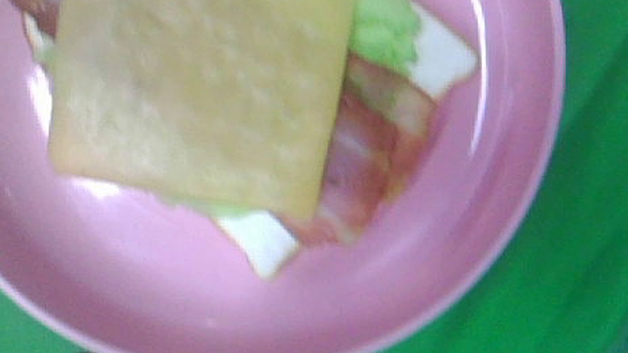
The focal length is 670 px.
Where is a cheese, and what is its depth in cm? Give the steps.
Location: (199, 62)
Opposite edges: (56, 44), (337, 94)
Size in the image = sqrt((337 - 56)^2 + (94 - 44)^2) = 285 px
True size ≈ 9.2 cm
Depth = focal length * true size / size in the image = 670 * 9.2 / 285 = 21.6 cm
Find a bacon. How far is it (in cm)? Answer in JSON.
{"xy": [379, 137], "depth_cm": 22.3}
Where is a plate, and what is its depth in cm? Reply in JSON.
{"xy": [127, 273], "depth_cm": 24.3}
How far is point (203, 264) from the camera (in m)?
0.25
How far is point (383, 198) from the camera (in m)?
0.22
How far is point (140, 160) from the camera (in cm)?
22.6
